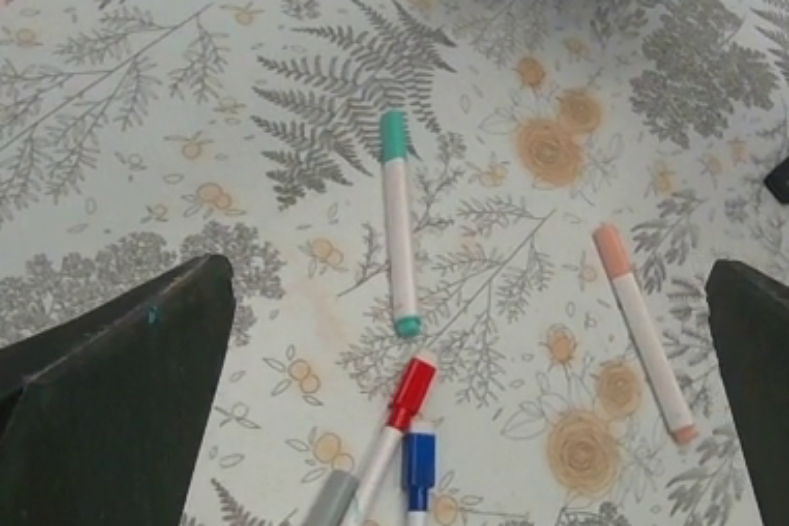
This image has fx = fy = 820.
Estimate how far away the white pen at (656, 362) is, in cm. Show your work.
Real span ≈ 12.3 cm
Endpoints: (602, 226), (688, 441)
Span in pixels = √((688 - 602)² + (441 - 226)²) = 232 px
Distance from the camera = focal length × real span / span in pixels = 820 × 12.3 / 232 = 43.5 cm
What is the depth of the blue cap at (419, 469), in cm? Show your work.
Real span ≈ 3.2 cm
Endpoints: (419, 433), (419, 510)
Span in pixels = 510 - 433 = 77 px
Distance from the camera = focal length × real span / span in pixels = 820 × 3.2 / 77 = 34.1 cm
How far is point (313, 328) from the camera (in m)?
0.380
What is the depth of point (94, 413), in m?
0.096
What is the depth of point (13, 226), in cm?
34.9
